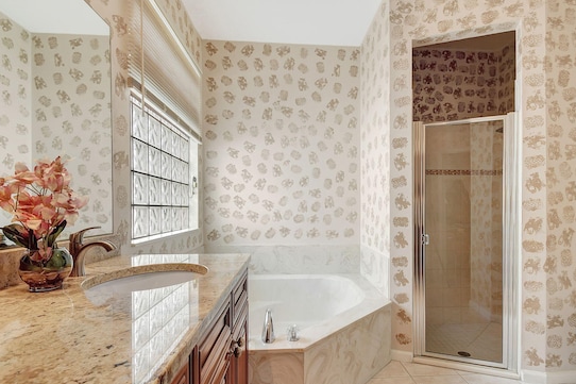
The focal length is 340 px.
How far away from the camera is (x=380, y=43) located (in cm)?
254

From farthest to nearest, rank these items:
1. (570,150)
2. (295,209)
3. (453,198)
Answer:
(295,209)
(453,198)
(570,150)

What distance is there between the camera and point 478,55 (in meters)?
3.26

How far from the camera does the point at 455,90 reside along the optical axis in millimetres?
3274

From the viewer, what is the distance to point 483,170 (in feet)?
7.70

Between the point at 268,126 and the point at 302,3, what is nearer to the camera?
the point at 302,3

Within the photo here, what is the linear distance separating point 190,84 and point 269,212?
1.25 m

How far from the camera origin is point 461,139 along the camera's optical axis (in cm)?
240

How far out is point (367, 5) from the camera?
254cm

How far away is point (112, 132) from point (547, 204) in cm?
242

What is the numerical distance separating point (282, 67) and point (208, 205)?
1430 mm

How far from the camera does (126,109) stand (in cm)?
171

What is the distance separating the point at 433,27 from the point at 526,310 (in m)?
1.92

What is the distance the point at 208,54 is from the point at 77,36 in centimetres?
192

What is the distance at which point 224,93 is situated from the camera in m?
3.13

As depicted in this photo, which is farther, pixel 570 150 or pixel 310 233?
pixel 310 233

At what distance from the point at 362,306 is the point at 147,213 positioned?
4.96 feet

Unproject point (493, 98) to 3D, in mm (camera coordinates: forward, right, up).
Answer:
(3240, 2018, 914)

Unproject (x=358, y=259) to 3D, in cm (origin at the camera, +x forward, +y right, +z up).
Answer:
(308, 66, -62)

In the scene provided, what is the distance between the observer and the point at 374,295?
2.40 metres

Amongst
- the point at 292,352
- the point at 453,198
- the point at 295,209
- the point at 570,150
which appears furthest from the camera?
the point at 295,209

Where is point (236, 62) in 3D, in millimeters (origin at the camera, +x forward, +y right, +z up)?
(3144, -461, 1175)
